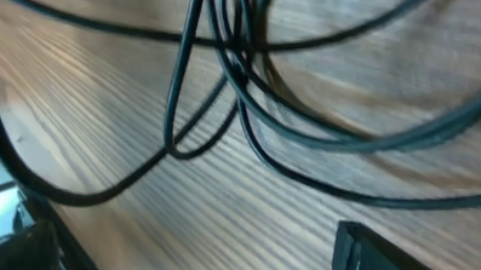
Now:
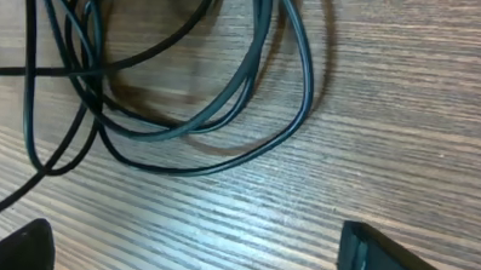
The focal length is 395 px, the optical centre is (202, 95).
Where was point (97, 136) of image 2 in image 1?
[237, 116]
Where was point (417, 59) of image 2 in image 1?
out of view
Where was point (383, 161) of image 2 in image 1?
out of view
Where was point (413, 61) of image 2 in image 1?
out of view
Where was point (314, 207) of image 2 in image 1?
out of view
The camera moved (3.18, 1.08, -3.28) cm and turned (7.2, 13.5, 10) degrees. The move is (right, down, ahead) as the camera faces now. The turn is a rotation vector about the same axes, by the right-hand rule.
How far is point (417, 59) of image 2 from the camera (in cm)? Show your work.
Match in image 1: out of view, so can't triangulate
Estimated depth: about 12.2 cm
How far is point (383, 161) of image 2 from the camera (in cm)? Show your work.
Match in image 1: out of view, so can't triangulate
Estimated depth: about 13.5 cm
